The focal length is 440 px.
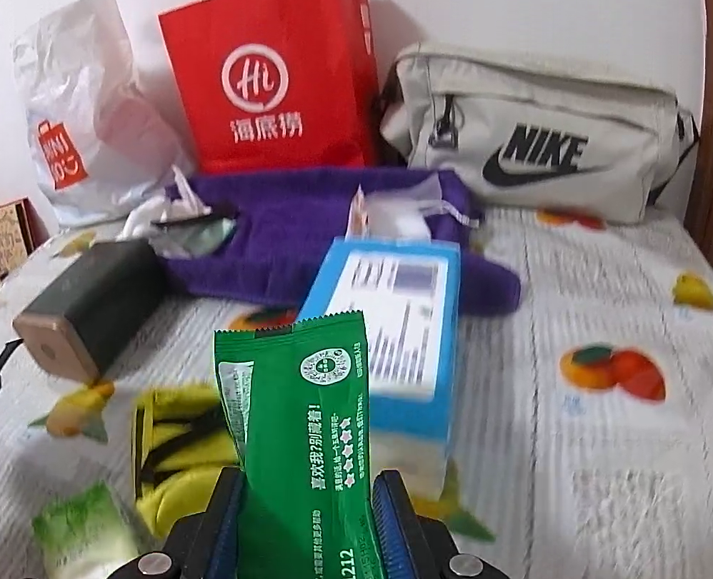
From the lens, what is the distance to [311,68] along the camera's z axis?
17.79 inches

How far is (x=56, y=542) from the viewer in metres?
0.158

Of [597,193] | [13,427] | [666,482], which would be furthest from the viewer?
[597,193]

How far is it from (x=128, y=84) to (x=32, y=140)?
171 millimetres

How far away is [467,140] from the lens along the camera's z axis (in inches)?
17.64

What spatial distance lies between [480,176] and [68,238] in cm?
56.7

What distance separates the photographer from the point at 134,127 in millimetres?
497

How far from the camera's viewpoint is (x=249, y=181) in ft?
1.724

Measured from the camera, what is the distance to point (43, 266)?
1.614 feet

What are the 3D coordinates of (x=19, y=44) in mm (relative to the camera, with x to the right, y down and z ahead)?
(-420, -356, 388)

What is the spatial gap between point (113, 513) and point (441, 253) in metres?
0.248

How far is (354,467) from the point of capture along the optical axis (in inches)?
4.25

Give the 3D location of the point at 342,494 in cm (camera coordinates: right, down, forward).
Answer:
(-0.3, 5.1, 10.2)

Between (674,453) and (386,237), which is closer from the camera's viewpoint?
(674,453)

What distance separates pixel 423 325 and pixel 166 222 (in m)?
0.280

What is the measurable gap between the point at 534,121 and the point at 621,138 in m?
0.102

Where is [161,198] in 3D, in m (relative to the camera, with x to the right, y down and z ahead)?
(-0.196, -0.100, 0.417)

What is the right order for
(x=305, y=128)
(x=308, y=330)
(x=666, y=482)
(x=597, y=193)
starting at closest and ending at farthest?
(x=308, y=330)
(x=666, y=482)
(x=597, y=193)
(x=305, y=128)

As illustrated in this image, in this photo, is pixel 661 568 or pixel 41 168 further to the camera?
pixel 41 168

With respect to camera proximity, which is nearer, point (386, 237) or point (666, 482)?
point (666, 482)

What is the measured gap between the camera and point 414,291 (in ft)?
0.823

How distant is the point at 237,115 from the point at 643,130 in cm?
47.3

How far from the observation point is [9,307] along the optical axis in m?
0.419
